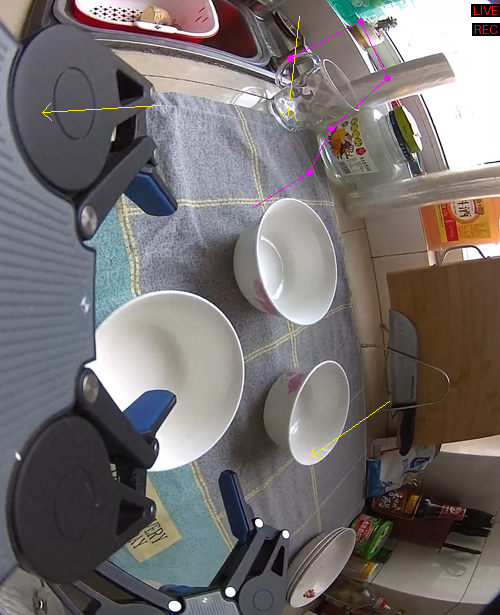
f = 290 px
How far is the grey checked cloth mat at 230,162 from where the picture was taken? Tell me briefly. Looks like 26.2 centimeters.
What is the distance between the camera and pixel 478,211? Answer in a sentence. The depth is 31.8 centimeters.
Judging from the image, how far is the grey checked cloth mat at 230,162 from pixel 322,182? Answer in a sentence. My estimate is 16.0 centimeters.
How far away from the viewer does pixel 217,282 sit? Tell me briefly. Somewhere near 24.7 centimeters.
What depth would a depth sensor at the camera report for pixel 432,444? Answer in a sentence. I'd estimate 43.1 centimeters.
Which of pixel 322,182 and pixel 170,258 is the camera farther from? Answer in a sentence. Pixel 322,182 is the more distant one.
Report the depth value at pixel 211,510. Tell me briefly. Roughly 23.3 centimeters.
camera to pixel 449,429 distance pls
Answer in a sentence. It's 39.7 centimeters away.
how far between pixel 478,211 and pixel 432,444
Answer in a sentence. It comes to 43.6 centimeters.
